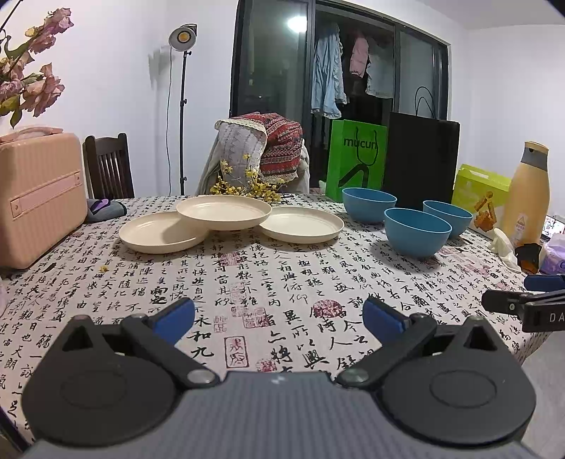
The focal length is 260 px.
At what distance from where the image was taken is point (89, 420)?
34 millimetres

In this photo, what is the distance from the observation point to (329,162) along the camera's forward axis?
900 mm

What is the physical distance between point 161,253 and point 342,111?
10.756 ft

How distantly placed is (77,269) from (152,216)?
0.785ft

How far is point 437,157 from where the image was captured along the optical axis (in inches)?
29.80

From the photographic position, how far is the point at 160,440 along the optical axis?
0.036m

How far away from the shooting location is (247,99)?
6.776ft

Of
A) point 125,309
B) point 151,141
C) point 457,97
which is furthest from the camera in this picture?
point 457,97

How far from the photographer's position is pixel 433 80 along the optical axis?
2.289 metres

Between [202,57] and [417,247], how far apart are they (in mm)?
2055

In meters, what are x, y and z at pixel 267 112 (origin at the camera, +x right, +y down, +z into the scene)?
(-0.106, -1.085, 2.166)

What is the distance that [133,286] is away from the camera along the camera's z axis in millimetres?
351

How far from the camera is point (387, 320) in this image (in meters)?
0.107

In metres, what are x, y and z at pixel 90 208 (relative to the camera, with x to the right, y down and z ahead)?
(-0.525, -0.073, 0.596)

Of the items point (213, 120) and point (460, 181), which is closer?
point (460, 181)

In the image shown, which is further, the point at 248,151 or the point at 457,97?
the point at 457,97

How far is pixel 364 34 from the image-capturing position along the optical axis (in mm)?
2368

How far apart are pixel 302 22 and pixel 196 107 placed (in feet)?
4.310

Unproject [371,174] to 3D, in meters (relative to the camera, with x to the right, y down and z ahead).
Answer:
(0.319, -0.210, 0.860)

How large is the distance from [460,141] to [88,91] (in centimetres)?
341.5

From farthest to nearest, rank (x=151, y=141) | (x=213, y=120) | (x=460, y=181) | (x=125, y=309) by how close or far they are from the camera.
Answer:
1. (x=213, y=120)
2. (x=151, y=141)
3. (x=460, y=181)
4. (x=125, y=309)

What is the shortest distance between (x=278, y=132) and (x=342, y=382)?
54.30 inches

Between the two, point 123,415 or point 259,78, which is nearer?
point 123,415
